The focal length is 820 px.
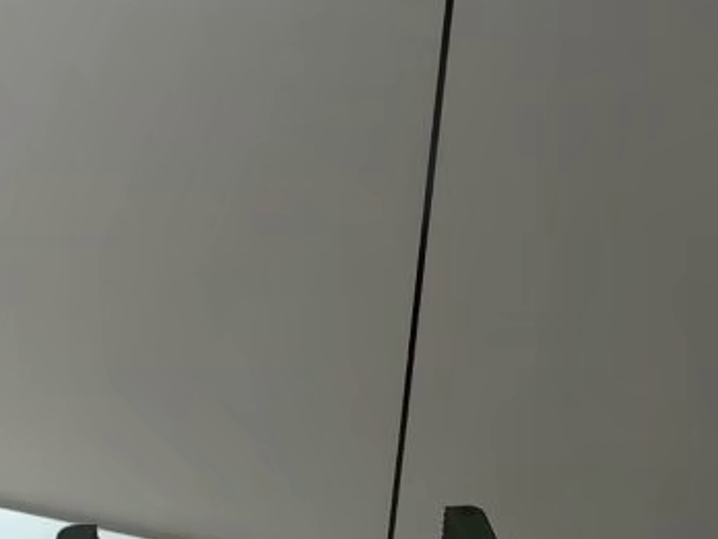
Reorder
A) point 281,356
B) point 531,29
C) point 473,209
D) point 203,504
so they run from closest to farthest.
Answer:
point 531,29 → point 473,209 → point 281,356 → point 203,504

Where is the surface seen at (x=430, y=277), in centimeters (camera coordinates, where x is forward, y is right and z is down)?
(49.9, 4.1, 0.6)

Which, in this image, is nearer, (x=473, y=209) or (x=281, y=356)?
(x=473, y=209)

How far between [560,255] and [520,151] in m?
0.063

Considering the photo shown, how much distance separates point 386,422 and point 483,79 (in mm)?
220

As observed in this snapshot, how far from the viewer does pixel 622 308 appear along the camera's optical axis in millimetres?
484

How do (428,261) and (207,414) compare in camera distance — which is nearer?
(428,261)

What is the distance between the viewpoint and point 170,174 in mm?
505

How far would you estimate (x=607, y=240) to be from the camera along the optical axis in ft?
1.558

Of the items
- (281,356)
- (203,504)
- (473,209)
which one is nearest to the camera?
(473,209)

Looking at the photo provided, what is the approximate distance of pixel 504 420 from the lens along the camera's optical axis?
0.518 metres

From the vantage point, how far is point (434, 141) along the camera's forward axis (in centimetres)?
47.7

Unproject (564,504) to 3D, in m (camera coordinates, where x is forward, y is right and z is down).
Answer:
(0.530, 0.130, 0.151)

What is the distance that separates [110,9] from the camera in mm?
481

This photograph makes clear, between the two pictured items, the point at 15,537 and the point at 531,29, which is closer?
the point at 531,29

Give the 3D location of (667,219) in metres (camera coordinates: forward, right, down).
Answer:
(0.465, 0.164, -0.026)

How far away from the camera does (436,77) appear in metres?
0.466

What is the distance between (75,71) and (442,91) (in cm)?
22.3

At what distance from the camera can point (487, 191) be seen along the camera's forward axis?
0.479 m

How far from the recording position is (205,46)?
1.573ft

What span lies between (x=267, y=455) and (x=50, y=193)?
23.1cm

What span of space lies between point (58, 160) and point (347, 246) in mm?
196

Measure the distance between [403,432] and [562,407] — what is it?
100mm
